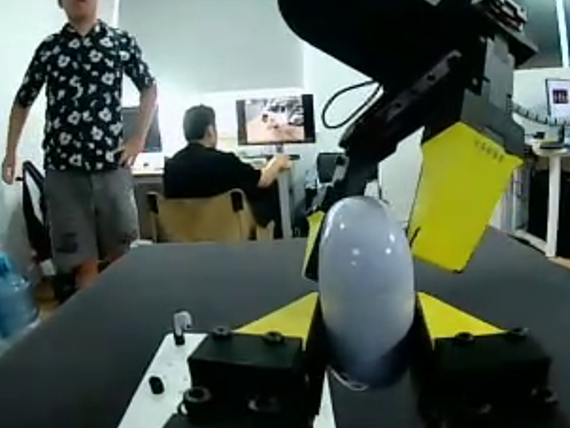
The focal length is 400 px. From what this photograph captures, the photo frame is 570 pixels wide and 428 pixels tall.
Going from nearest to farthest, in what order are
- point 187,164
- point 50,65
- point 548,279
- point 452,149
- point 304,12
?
point 452,149 < point 304,12 < point 548,279 < point 50,65 < point 187,164

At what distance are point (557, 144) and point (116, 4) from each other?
3455 millimetres

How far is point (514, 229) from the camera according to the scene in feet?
8.353

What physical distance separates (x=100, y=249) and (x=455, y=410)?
1598 millimetres

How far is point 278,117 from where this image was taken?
8.828ft

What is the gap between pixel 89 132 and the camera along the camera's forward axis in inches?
51.70

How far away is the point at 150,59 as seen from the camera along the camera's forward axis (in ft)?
9.244

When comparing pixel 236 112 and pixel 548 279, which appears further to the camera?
pixel 236 112

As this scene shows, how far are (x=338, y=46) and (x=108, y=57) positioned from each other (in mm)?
1381

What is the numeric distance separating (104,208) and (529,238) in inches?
98.74

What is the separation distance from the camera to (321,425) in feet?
0.837

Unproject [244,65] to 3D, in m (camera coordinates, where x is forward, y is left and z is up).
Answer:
(2.792, 0.328, 1.081)

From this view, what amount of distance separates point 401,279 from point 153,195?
174.9 centimetres

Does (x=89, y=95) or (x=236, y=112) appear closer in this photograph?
(x=89, y=95)

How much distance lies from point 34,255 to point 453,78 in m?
2.321

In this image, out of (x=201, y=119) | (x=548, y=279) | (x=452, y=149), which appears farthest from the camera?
(x=201, y=119)

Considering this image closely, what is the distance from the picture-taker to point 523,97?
2438 millimetres

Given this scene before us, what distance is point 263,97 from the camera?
2768 mm

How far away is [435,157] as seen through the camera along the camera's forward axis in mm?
109

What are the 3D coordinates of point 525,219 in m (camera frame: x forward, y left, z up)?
(2.443, -1.676, -0.091)

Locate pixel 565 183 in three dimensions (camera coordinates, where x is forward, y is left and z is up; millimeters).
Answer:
(1933, -1645, 126)

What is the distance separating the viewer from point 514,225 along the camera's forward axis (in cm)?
254.3
